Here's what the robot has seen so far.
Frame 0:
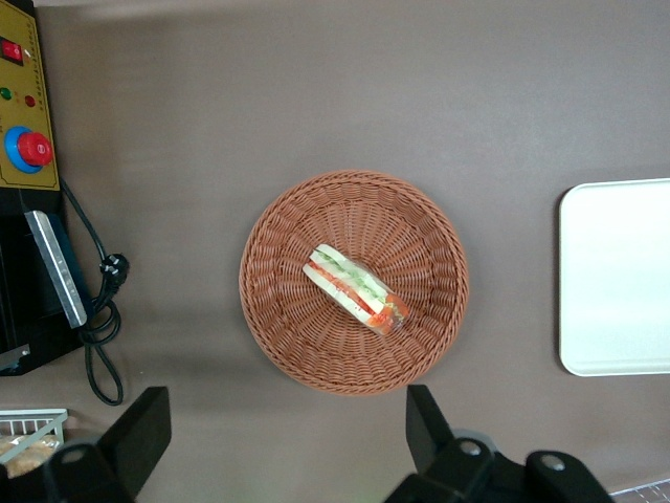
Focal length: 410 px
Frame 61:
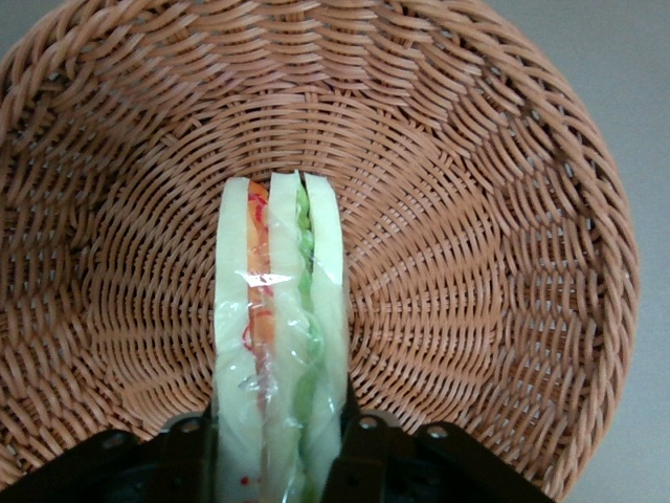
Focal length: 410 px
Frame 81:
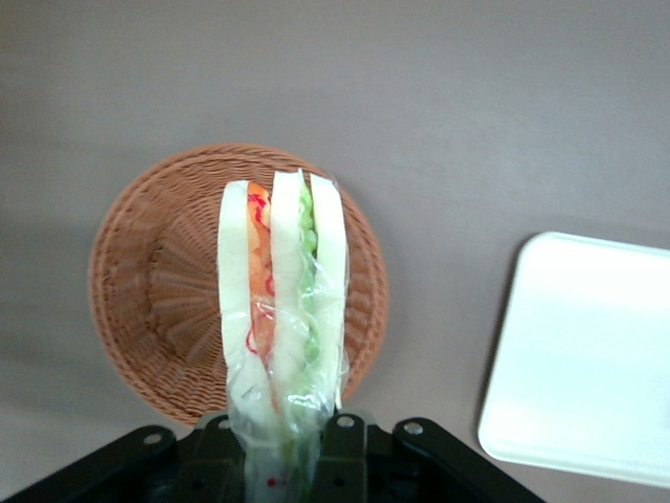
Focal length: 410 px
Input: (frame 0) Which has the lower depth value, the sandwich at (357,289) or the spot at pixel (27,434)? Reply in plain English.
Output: The sandwich at (357,289) is closer.
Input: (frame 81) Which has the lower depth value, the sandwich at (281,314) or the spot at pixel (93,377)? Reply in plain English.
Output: The sandwich at (281,314) is nearer the lens.
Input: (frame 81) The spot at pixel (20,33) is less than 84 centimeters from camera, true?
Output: yes
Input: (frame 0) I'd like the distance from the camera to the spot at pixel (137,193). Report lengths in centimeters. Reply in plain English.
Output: The camera is 58.3 centimeters from the spot at pixel (137,193).
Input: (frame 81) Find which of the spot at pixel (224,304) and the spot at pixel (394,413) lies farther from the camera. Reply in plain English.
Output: The farther one is the spot at pixel (394,413).
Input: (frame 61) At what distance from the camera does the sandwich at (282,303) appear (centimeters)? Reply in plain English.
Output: Maybe 14.0 centimeters.
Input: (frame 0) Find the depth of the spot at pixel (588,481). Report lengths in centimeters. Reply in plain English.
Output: Estimated at 9.2 centimeters.
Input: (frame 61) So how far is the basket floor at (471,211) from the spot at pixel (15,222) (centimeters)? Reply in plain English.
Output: About 20.7 centimeters, straight-line.
